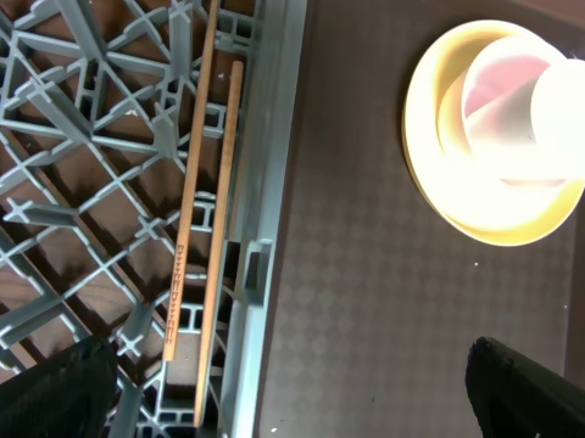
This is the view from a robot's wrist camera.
Find the real distance, not the image one, between point (321, 22) and point (139, 265).
22.4 centimetres.
Could you estimate how far point (139, 265) is from the camera?
26.2 centimetres.
Which is nearer to us in this shot, point (263, 240) or point (335, 31)?
Point (263, 240).
I'd like the distance from the camera to point (446, 404).
31.5 centimetres.
What's the camera depth reading for point (464, 307)?
32.5 centimetres.
Give the depth of point (391, 321) relative to the camera.
30.7 centimetres.
What is the distance between the camera and point (321, 22)?
30.3 centimetres.
